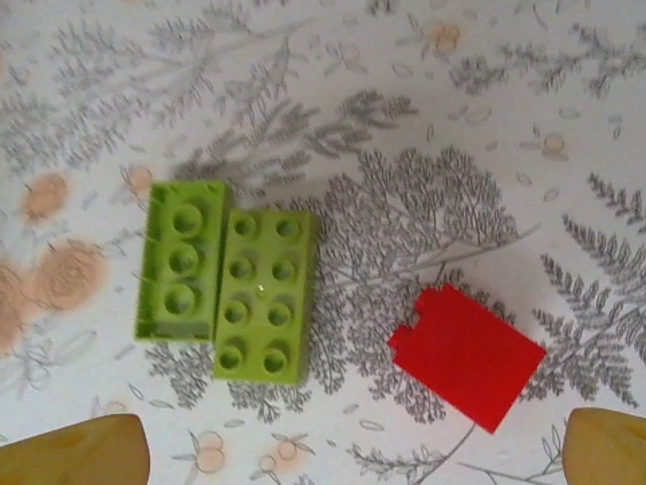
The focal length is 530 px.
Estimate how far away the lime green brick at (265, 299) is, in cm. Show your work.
True span ≈ 6.2 cm
Endpoints: (258, 382), (273, 211)
Apparent span = √((273 − 258)² + (382 − 211)²) = 172 px
Depth = focal length × true span / apparent span = 530 × 6.2 / 172 = 19.1 cm
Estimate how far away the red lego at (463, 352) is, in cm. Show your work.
True span ≈ 3.8 cm
Endpoints: (418, 321), (519, 392)
Apparent span = √((519 − 418)² + (392 − 321)²) = 123 px
Depth = focal length × true span / apparent span = 530 × 3.8 / 123 = 16.4 cm
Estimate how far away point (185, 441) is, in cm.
20.2
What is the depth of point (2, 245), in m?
0.230
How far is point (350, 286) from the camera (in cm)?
20.7
